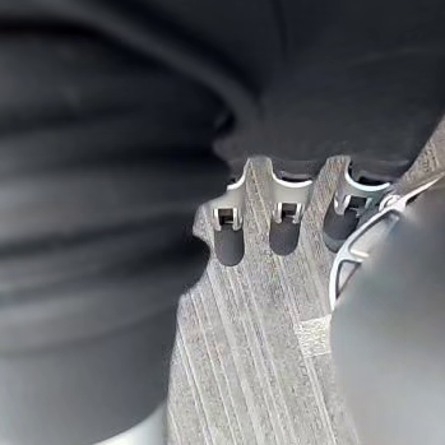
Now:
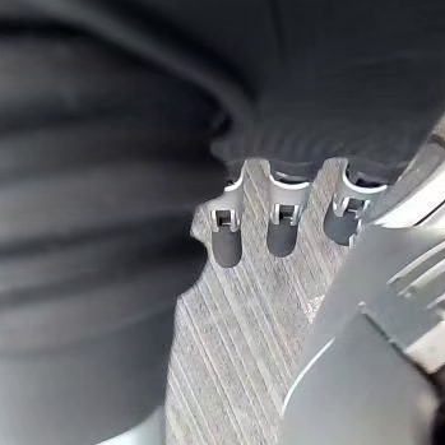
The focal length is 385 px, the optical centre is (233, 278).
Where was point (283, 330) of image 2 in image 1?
[272, 350]
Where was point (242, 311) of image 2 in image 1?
[232, 325]
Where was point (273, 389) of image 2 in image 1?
[254, 410]
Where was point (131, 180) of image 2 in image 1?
on the gripper
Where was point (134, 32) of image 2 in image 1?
on the gripper
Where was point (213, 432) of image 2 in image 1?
out of view
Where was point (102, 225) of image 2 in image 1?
on the gripper
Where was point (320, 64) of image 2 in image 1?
on the gripper
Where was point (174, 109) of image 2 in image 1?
on the gripper
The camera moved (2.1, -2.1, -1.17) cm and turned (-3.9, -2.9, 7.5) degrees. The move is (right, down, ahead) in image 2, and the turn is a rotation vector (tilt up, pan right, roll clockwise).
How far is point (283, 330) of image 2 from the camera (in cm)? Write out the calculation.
Match in image 1: (272, 350)
Lens distortion: small
Without the rotation = (272, 350) rotated by (3.9, 2.9, -7.5) degrees = (299, 317)
Shift in x = 299 - 283 = 16 px
Pixels from centre = 299 - 233 = 66 px
Depth = (focal length * move right - pixels from centre * move ahead) / shift = (385 * 2.1 - 66 * (-1.17)) / 16 = (808.5 - (-77.22)) / 16 = 885.72 / 16 = 55.4 cm
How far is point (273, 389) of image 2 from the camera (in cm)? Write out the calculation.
Match in image 1: (254, 410)
Lens distortion: small
Without the rotation = (254, 410) rotated by (3.9, 2.9, -7.5) degrees = (288, 377)
Shift in x = 288 - 273 = 15 px
Pixels from centre = 288 - 233 = 55 px
Depth = (focal length * move right - pixels from centre * move ahead) / shift = (385 * 2.1 - 55 * (-1.17)) / 15 = (808.5 - (-64.35)) / 15 = 872.85 / 15 = 58.2 cm
